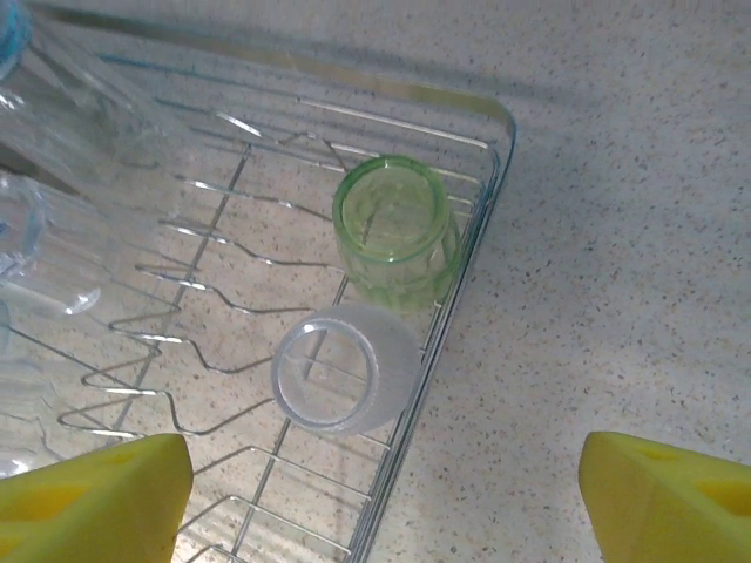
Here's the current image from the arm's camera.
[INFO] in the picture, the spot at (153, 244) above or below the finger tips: above
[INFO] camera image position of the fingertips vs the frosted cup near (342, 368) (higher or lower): lower
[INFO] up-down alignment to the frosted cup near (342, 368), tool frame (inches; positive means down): 4
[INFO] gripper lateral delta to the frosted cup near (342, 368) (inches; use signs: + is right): -1
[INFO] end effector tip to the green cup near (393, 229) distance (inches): 5
